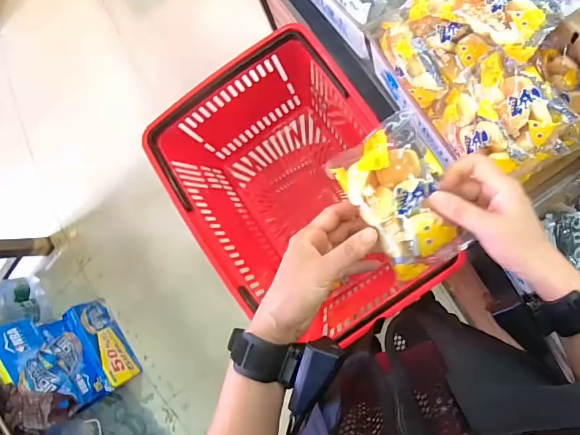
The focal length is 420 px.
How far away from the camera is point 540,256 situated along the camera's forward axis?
28.5 centimetres

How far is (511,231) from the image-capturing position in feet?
0.967

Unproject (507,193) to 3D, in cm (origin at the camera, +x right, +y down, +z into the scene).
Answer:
(17.1, -2.3, 30.0)

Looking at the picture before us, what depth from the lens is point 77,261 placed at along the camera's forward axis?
1.615 m

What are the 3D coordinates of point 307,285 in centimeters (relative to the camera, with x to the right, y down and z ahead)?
(1.3, 5.4, 33.0)

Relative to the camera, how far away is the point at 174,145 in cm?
72.8

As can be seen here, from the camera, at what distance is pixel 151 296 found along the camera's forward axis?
1.511 meters

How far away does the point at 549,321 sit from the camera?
28.8cm

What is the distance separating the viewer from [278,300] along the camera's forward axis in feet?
1.099

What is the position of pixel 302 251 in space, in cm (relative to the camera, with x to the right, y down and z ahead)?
(1.0, 2.8, 34.8)

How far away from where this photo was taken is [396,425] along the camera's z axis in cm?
24.9

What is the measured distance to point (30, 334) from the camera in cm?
110.0

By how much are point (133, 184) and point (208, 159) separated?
805 mm
